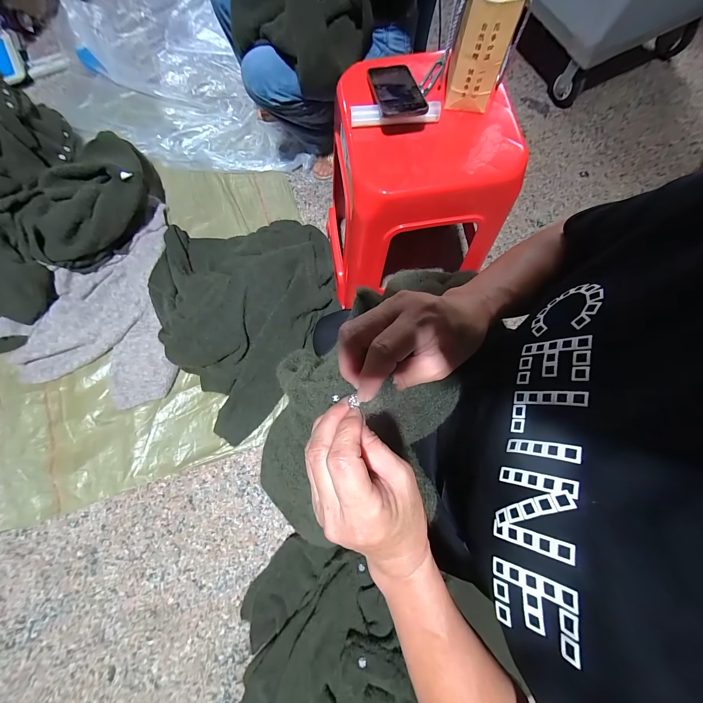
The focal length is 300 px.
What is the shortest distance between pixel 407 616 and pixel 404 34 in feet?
3.82

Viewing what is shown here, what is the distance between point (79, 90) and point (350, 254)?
1413 millimetres

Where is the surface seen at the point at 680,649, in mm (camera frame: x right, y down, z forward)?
(132, 120, 120)

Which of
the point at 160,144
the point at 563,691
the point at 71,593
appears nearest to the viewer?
the point at 563,691

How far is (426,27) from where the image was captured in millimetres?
844

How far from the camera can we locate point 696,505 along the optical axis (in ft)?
0.43

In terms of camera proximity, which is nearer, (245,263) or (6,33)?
(245,263)

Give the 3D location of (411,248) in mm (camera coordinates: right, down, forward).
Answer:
(193, -333, 967)

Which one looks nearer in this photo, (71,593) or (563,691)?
(563,691)

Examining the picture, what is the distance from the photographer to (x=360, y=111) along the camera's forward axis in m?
0.51

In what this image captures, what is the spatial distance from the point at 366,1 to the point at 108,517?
1.48 m

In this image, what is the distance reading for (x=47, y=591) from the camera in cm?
81.6

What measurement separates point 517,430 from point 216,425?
0.84 m

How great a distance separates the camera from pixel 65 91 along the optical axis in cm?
117.8

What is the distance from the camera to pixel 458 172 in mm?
509

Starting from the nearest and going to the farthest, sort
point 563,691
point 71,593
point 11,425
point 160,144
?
1. point 563,691
2. point 71,593
3. point 11,425
4. point 160,144

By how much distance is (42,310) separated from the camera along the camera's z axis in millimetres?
945

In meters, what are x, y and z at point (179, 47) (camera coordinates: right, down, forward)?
(-0.709, -1.258, 1.233)

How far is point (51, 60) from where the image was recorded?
3.976 feet

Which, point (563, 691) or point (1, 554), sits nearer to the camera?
point (563, 691)

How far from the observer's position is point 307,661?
64.8 cm

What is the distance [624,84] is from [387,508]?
6.064 feet

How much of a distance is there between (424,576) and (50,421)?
1195 mm
